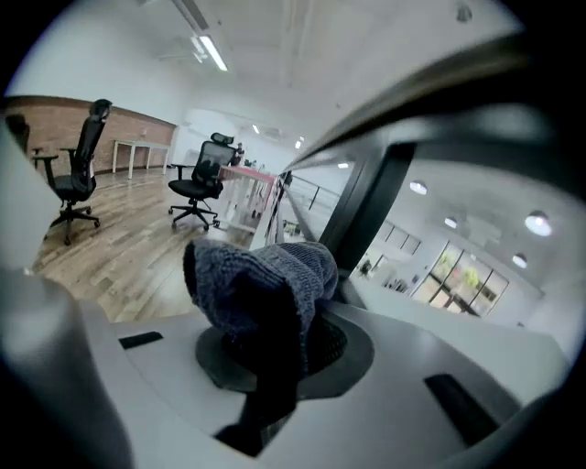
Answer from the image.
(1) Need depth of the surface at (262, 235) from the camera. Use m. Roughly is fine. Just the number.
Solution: 1.67
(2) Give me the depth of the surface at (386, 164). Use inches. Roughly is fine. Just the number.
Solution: 4
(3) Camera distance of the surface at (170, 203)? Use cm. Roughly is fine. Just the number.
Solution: 156
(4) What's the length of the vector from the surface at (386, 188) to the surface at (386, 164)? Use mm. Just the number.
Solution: 24
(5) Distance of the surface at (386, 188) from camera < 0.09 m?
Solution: No
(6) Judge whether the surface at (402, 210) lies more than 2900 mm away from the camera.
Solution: Yes
